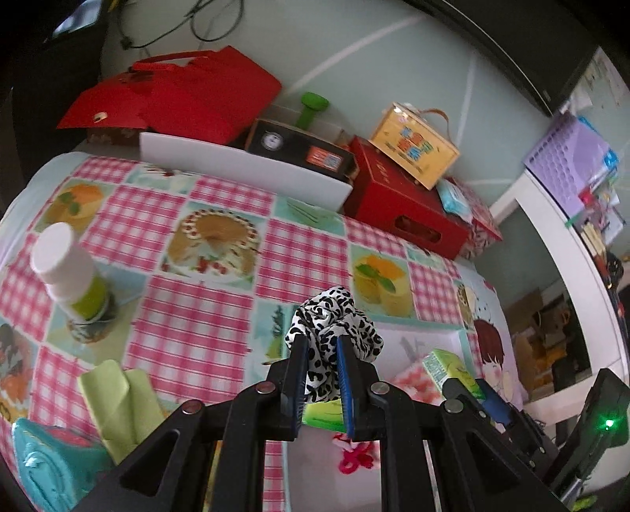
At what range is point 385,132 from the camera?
1.658ft

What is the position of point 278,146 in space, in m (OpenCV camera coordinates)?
(-0.066, -0.213, 0.349)

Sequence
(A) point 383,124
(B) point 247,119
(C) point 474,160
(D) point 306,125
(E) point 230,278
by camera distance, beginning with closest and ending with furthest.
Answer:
(E) point 230,278 → (B) point 247,119 → (A) point 383,124 → (D) point 306,125 → (C) point 474,160

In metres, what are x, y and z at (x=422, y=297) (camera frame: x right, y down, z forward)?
(0.175, 0.034, 0.383)

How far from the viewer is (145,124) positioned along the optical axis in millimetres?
288

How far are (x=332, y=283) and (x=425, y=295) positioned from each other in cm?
17.9

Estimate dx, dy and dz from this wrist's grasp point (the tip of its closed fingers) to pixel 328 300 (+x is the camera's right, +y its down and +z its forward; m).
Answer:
(0.007, -0.020, 0.020)

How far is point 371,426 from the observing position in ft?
0.203

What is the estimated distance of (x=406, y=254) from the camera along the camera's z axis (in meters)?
0.421

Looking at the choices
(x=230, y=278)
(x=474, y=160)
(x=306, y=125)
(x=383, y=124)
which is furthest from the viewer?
(x=474, y=160)

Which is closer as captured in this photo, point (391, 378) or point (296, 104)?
point (391, 378)

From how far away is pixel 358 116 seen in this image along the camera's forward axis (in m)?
0.553

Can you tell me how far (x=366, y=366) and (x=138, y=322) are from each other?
0.750ft

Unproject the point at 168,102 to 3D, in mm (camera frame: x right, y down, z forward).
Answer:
(-250, -289, 263)

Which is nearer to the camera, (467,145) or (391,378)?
(391,378)

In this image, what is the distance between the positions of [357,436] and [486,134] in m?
0.852

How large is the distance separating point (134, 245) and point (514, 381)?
71.5 centimetres

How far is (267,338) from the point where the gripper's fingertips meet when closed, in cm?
13.1

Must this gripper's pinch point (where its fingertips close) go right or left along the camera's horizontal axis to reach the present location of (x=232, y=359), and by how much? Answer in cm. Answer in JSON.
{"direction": "left", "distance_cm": 8.5}

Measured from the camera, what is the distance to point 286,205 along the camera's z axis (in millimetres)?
356

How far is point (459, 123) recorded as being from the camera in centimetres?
52.1

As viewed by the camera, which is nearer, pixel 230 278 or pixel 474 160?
pixel 230 278

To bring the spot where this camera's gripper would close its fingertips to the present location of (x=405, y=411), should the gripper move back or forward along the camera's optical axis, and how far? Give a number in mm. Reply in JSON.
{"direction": "back", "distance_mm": 69}

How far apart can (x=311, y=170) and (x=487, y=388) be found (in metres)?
0.400

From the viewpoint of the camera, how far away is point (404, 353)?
0.994ft

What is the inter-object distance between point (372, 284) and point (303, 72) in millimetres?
554

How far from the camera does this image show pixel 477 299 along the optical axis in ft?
1.491
